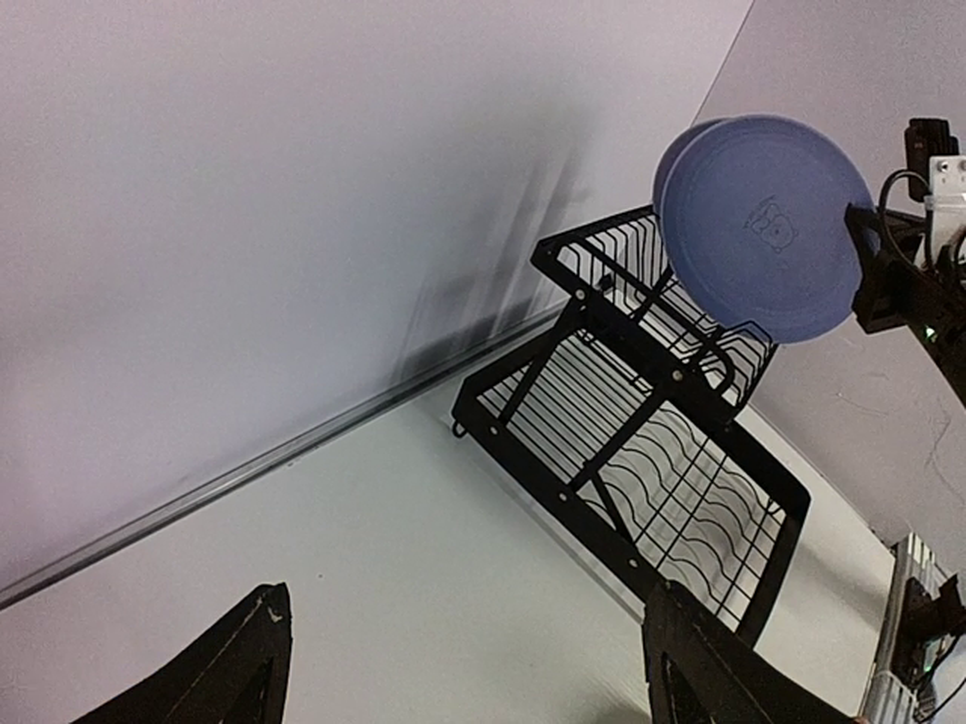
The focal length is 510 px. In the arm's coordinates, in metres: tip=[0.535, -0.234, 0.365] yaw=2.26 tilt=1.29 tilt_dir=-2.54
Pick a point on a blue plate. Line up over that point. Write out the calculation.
Blue plate: pixel (762, 227)
Spot straight below the gripper: below the image
Error right in the image ≈ 0.262 m
Error up in the image ≈ 0.324 m
Image right, in the arm's axes = (cos(yaw), sin(yaw)) = (cos(2.26), sin(2.26)) = (-0.636, 0.772)
Image up, in the arm's axes = (-sin(yaw), cos(yaw)) = (-0.772, -0.636)
Move = error right × image right + error up × image up = 0.262 × (-0.636, 0.772) + 0.324 × (-0.772, -0.636) = (-0.417, -0.004) m
Target = tip + move = (0.535, -0.234) + (-0.417, -0.004) = (0.118, -0.238) m
Length of the move = √((-0.417)² + (-0.004)²) = 0.417 m
Lined up before the move (within 0.02 m)? 0.417 ≥ 0.02, so no
